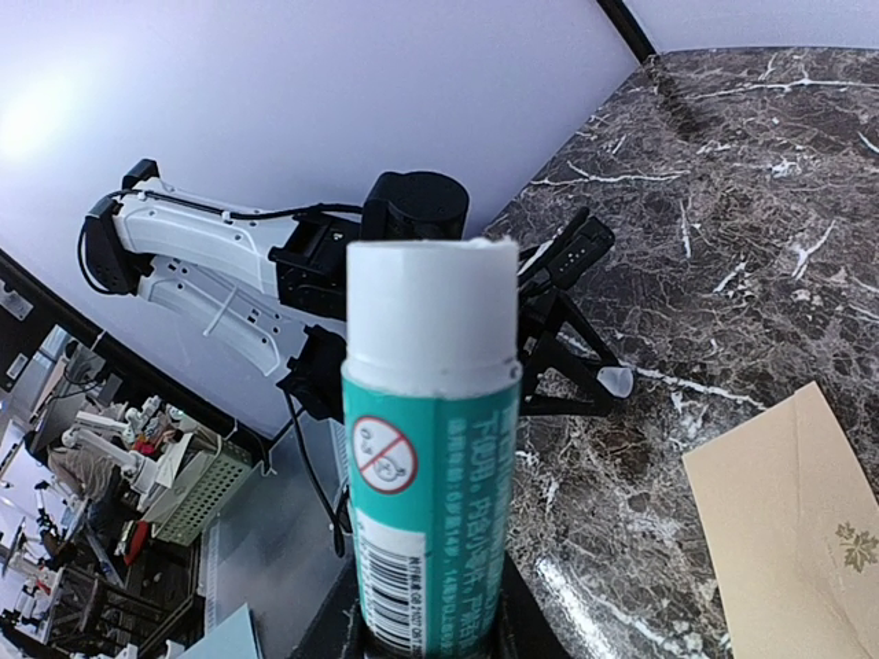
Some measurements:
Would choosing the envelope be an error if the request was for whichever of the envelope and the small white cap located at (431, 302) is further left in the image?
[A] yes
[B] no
[A] yes

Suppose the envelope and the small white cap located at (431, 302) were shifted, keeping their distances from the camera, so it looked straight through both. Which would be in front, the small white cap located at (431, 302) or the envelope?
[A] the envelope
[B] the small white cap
[B] the small white cap

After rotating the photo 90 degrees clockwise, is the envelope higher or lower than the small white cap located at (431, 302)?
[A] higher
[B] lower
[B] lower

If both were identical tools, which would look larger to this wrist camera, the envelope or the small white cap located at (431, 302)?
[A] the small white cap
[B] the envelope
[A] the small white cap

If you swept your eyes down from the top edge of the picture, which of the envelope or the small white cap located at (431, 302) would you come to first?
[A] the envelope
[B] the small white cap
[B] the small white cap

